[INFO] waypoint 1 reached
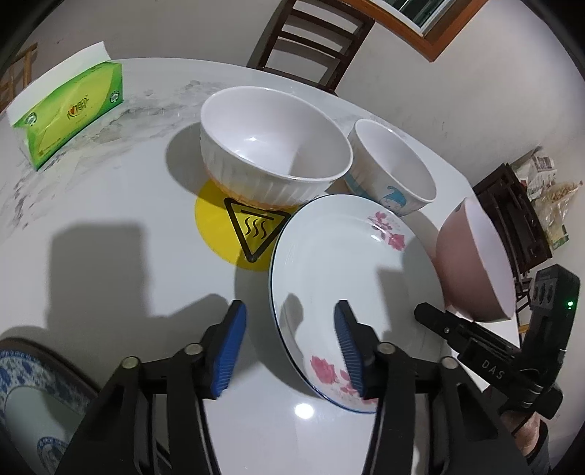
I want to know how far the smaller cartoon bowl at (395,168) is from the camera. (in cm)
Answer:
25.2cm.
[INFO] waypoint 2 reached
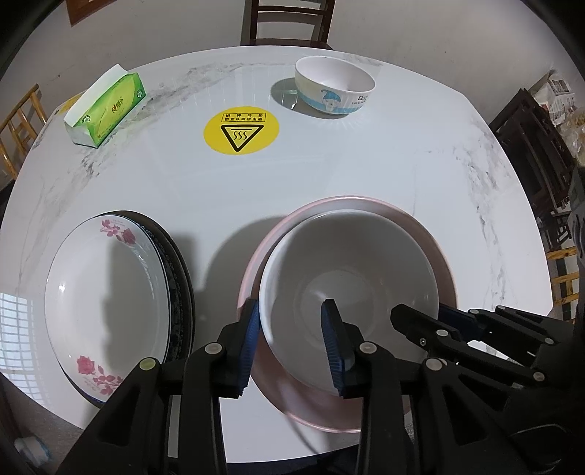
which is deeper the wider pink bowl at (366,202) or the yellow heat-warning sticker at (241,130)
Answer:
The yellow heat-warning sticker.
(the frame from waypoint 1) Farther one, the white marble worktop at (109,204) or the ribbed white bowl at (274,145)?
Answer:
The ribbed white bowl.
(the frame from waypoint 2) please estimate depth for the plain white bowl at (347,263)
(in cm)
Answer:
15.9cm.
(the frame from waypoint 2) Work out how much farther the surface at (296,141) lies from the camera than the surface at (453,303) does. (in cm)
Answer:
12.9cm.
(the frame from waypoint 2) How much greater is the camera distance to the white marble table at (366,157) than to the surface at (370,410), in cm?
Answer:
21.6cm.
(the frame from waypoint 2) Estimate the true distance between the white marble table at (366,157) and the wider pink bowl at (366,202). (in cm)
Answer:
15.9cm.
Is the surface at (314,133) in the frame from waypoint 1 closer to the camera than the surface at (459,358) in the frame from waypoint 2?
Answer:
No.
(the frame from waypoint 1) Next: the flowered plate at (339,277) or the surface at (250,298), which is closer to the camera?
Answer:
The surface at (250,298).
